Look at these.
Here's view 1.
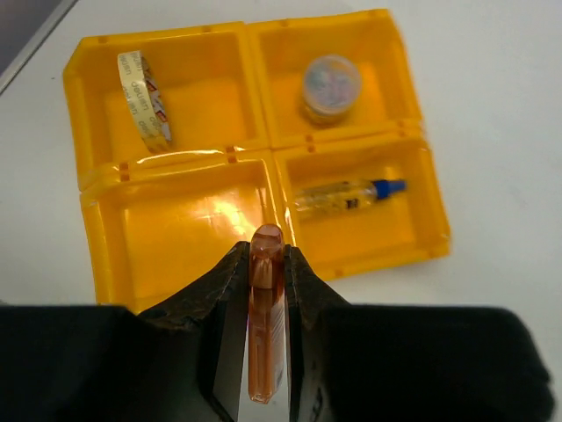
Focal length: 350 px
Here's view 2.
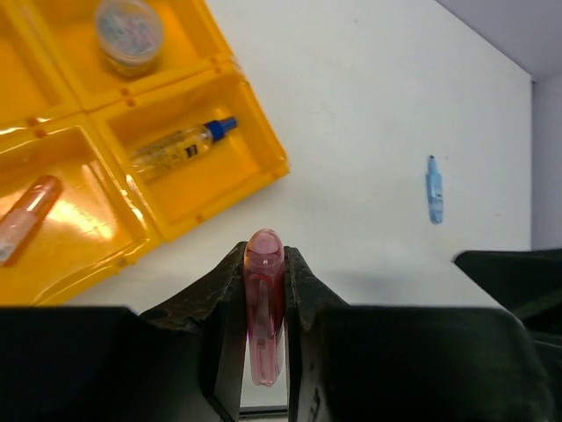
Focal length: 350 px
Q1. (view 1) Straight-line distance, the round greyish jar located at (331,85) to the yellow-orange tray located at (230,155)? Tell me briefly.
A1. I get 13 cm.

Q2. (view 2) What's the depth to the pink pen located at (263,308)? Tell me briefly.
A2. Looks like 11 cm.

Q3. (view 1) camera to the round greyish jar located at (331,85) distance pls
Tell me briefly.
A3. It's 35 cm away.

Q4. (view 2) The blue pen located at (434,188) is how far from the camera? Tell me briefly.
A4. The blue pen located at (434,188) sits about 56 cm away.

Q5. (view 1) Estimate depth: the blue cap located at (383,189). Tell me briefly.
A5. Close to 36 cm.

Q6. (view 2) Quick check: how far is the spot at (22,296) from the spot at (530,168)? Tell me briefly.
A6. Somewhere around 91 cm.

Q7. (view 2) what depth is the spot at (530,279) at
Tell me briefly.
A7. I'd estimate 24 cm.

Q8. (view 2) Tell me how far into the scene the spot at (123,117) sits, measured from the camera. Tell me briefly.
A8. The camera is 28 cm from the spot at (123,117).

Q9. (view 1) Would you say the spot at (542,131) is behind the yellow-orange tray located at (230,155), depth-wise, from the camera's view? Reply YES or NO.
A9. YES

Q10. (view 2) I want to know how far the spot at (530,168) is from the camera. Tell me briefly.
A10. About 75 cm from the camera.

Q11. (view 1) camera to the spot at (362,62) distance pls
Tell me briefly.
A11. The spot at (362,62) sits about 40 cm away.

